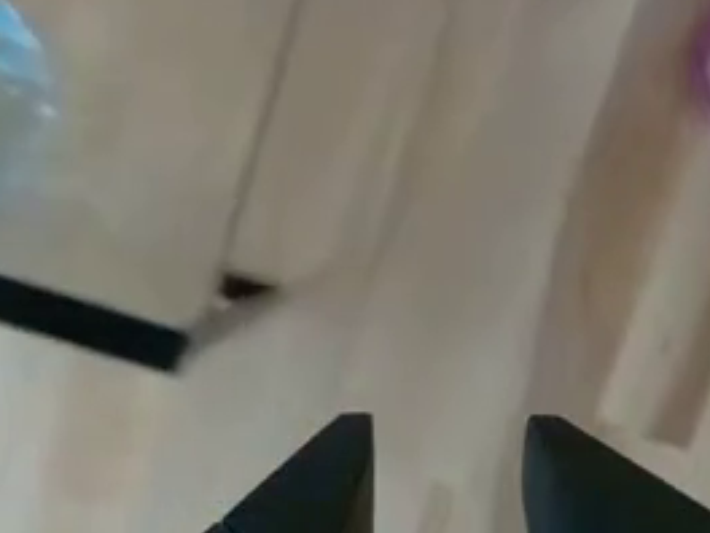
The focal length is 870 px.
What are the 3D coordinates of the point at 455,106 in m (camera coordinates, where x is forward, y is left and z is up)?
(0.368, -0.043, 0.067)

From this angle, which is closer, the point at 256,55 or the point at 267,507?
the point at 267,507

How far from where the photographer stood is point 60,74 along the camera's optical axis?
8.96 inches

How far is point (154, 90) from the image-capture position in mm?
227

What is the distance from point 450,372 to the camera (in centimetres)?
37.3

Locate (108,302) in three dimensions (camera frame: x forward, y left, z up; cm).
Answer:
(22.9, 6.4, -1.0)

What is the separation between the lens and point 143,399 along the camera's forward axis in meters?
0.379

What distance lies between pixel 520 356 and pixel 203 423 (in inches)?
5.53

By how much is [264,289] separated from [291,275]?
13 mm

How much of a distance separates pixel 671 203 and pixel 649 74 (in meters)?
0.055

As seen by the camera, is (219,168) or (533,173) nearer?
(219,168)

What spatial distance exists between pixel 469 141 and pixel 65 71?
0.187 m

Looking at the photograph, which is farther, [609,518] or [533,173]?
[533,173]

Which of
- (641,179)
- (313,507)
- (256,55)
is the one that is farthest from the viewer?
(641,179)

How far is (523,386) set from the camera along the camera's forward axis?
0.372 meters

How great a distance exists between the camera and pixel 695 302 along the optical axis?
367 mm

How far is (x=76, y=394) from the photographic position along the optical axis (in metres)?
0.380

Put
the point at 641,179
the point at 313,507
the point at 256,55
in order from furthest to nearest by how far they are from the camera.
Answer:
the point at 641,179 > the point at 256,55 > the point at 313,507

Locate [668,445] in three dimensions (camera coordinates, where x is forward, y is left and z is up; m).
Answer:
(0.371, -0.136, -0.078)

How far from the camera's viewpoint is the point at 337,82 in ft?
1.214

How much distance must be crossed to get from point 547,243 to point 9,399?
0.795 ft

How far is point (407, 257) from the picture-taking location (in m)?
0.372

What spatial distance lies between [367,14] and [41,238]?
0.625ft
